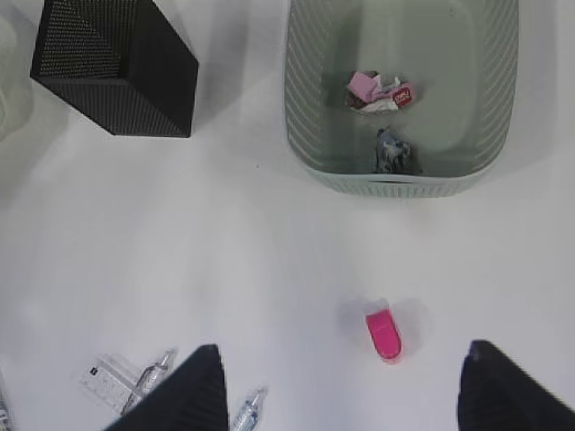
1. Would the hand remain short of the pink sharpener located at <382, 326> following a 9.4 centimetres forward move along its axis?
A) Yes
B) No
A
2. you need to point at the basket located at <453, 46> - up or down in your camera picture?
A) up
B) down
A
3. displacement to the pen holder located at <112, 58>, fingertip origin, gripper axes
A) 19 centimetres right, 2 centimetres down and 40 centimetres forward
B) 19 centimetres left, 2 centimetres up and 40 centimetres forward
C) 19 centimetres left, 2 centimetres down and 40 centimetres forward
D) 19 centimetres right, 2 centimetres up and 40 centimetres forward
B
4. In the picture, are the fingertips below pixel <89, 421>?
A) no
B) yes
A
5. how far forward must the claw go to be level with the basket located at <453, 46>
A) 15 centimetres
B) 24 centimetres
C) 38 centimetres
C
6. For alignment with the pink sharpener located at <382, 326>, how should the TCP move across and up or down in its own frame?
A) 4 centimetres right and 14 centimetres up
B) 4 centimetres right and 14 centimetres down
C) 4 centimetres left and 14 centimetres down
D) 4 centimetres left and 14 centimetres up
B
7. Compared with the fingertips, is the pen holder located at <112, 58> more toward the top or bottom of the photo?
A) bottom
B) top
B
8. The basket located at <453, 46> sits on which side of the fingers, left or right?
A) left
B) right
B
